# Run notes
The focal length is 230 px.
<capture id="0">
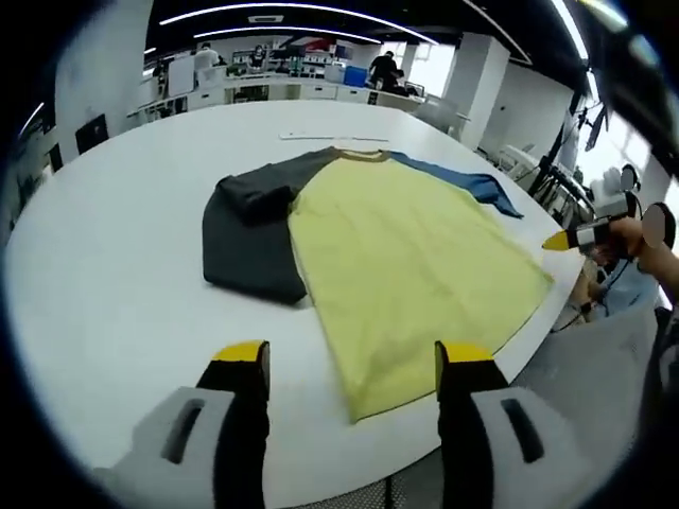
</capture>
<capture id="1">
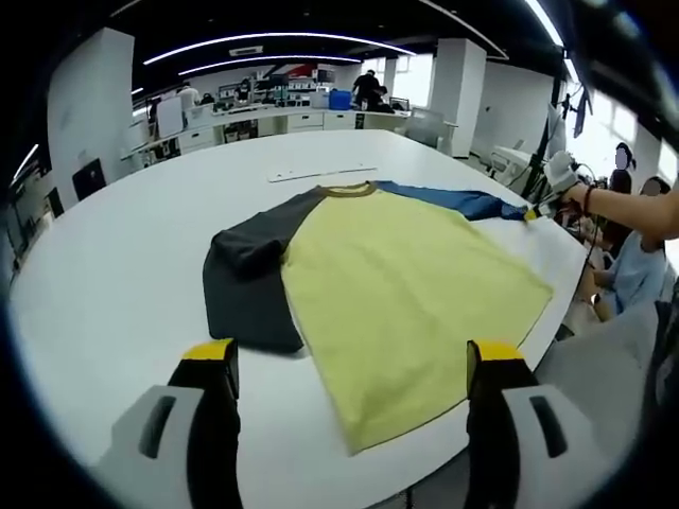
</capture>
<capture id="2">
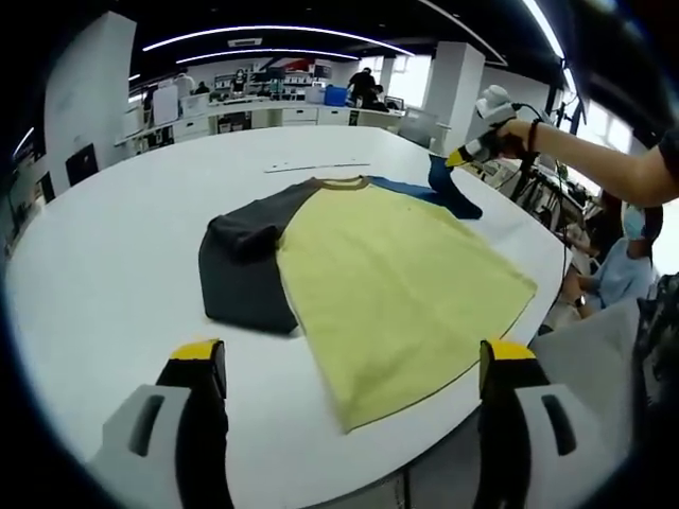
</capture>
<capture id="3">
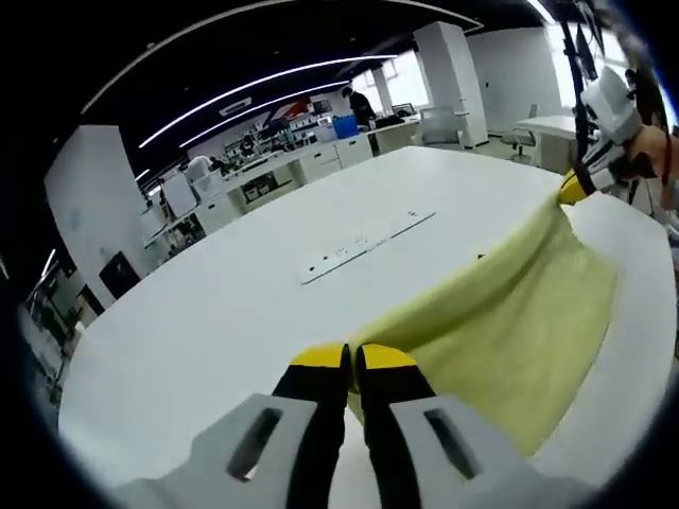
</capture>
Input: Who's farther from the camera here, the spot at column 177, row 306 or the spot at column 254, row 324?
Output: spot at column 177, row 306
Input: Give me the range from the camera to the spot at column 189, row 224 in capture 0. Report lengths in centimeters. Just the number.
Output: 23.1
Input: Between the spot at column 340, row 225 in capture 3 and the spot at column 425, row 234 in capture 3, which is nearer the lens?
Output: spot at column 425, row 234 in capture 3
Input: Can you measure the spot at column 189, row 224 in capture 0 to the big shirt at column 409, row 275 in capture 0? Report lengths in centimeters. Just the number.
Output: 27.3
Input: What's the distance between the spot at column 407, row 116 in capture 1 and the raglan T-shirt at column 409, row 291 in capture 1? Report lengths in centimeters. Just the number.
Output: 318.2
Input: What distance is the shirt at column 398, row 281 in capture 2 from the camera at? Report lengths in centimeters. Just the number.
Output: 27.6
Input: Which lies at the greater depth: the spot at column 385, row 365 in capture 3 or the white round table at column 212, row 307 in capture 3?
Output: white round table at column 212, row 307 in capture 3
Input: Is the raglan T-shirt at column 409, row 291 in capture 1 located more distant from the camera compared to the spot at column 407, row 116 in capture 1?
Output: no
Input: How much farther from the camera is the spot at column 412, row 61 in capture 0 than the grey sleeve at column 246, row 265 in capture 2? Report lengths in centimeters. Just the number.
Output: 412.5
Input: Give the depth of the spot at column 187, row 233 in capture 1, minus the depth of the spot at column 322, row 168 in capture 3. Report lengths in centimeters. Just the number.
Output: -182.3
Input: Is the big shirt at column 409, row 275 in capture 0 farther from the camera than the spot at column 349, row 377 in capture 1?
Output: yes
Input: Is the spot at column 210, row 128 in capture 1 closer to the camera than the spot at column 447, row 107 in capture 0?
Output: yes
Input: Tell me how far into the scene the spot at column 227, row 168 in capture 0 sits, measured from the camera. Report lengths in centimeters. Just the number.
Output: 33.0
